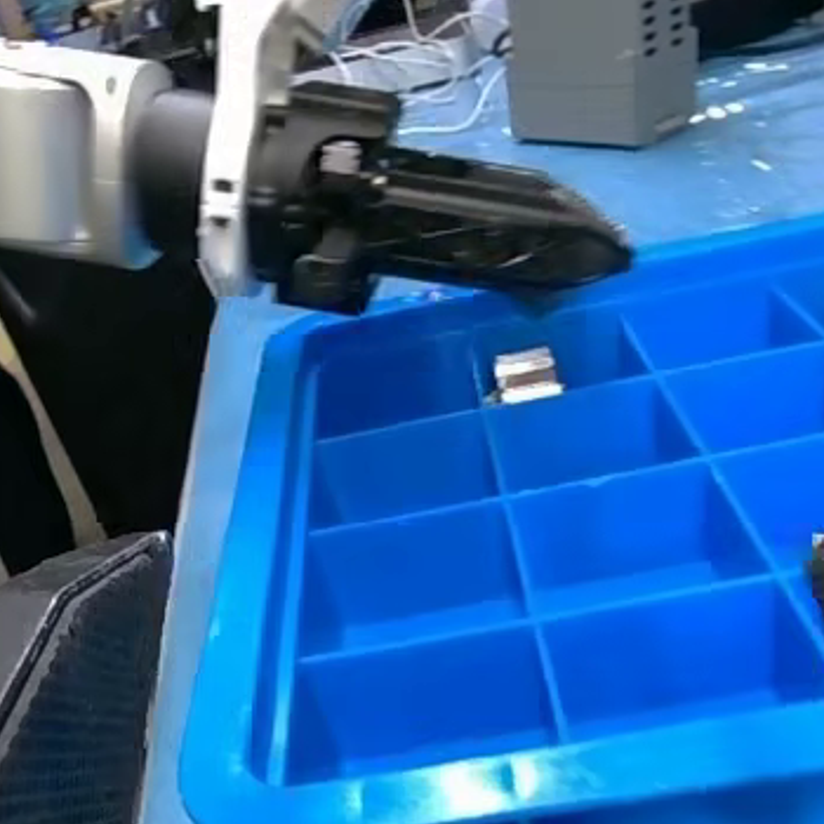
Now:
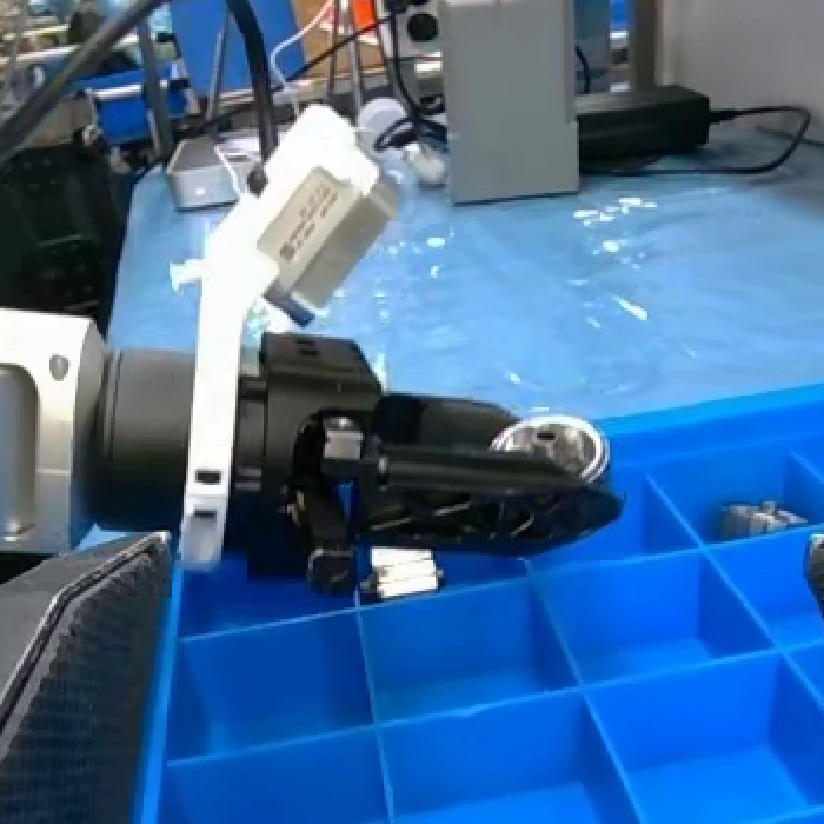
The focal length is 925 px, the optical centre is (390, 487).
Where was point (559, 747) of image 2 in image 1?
[686, 521]
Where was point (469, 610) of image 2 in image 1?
[594, 406]
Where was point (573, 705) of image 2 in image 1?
[699, 476]
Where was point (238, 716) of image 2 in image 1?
[371, 516]
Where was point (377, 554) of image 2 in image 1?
[502, 361]
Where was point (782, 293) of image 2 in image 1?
out of view
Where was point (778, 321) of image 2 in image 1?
out of view
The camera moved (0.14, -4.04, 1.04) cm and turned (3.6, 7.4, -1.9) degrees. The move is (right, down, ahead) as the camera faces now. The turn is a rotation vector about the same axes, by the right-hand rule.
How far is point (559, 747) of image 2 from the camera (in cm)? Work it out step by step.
Same point in image 1: (686, 521)
Lens distortion: small
Corrected for the turn = (686, 521) rotated by (-3.6, -7.4, 1.9) degrees = (558, 585)
Shift in y = 585 - 747 = -162 px
Pixels from centre = 585 - 487 = 98 px
Depth = (focal length × move down - pixels from centre × move ahead) / shift = (925 × (-4.04) - 98 × 1.04) / (-162) = (-3737 - 101.92) / (-162) = -3838.92 / (-162) = 23.7 cm
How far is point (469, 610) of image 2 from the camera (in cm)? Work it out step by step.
Same point in image 1: (594, 406)
Lens distortion: small
Corrected for the turn = (594, 406) rotated by (-3.6, -7.4, 1.9) degrees = (473, 470)
Shift in y = 470 - 610 = -140 px
Pixels from centre = 470 - 487 = -17 px
Depth = (focal length × move down - pixels from centre × move ahead) / shift = (925 × (-4.04) - (-17) × 1.04) / (-140) = (-3737 - (-17.68)) / (-140) = -3719.32 / (-140) = 26.6 cm
